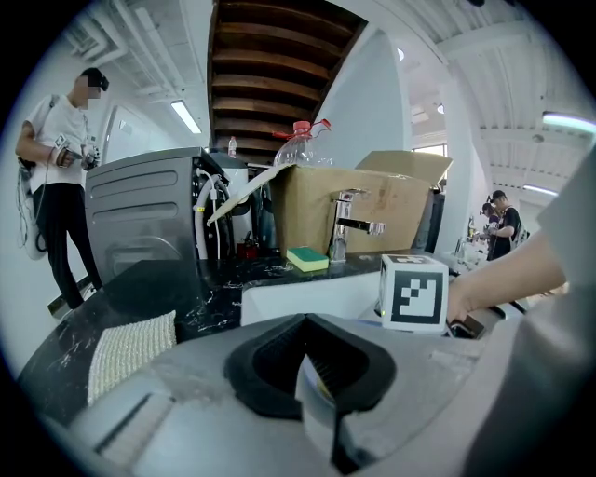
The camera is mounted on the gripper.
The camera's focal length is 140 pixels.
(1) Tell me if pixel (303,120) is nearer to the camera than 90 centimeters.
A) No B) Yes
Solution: A)
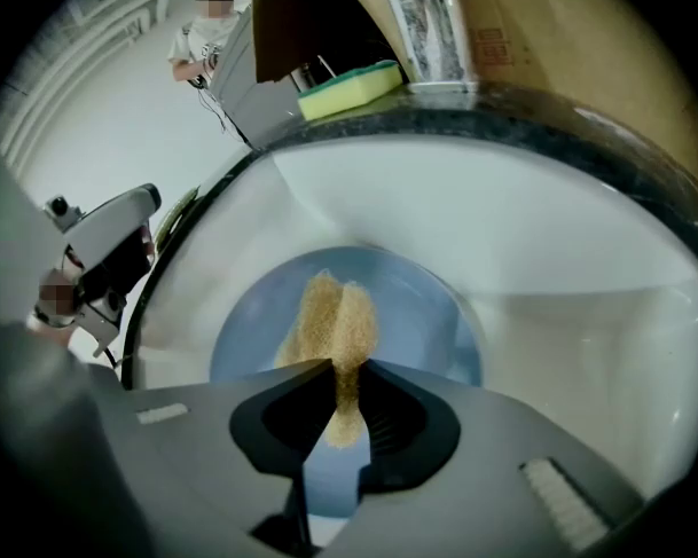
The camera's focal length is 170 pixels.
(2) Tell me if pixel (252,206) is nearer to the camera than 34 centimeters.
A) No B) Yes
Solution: B)
